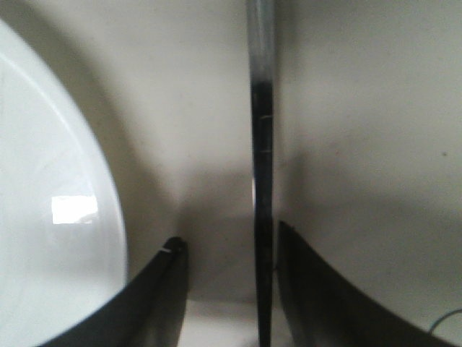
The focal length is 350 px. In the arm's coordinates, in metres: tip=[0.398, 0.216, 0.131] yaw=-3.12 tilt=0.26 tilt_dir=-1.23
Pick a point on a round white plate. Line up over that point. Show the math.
Round white plate: pixel (63, 247)
Spot straight below the gripper: (239, 253)
Offset right in the picture ≈ -0.059 m
Offset up in the picture ≈ 0.004 m
Picture right, in the arm's axes = (cos(yaw), sin(yaw)) = (cos(-3.12), sin(-3.12)) = (-1.000, -0.022)
Picture up, in the arm's axes = (-sin(yaw), cos(yaw)) = (0.022, -1.000)
Move = offset right * picture right + offset up * picture up = -0.059 * (-1.000, -0.022) + 0.004 * (0.022, -1.000) = (0.059, -0.003) m
Target = tip + move = (0.398, 0.216) + (0.059, -0.003) = (0.457, 0.213) m
Length of the move = sqrt(0.059^2 + (-0.003)^2) = 0.059 m
Lined up before moving (within 0.02 m)? 0.059 >= 0.02, so no
